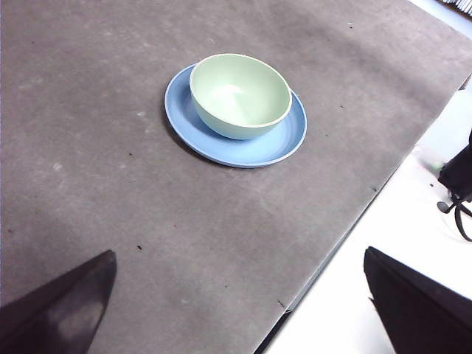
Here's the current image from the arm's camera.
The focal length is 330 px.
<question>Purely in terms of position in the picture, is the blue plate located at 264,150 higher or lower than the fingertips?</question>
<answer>In the picture, the blue plate located at 264,150 appears higher than the fingertips.</answer>
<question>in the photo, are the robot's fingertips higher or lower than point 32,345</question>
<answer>In the photo, the robot's fingertips appear higher than point 32,345.</answer>
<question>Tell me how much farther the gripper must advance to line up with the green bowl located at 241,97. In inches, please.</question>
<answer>Close to 16.1 inches.</answer>
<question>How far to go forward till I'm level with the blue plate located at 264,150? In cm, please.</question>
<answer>33.7 centimetres or so.</answer>
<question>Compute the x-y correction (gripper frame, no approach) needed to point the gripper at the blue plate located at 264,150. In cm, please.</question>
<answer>You'd move 3.0 centimetres right and 5.5 centimetres down.</answer>
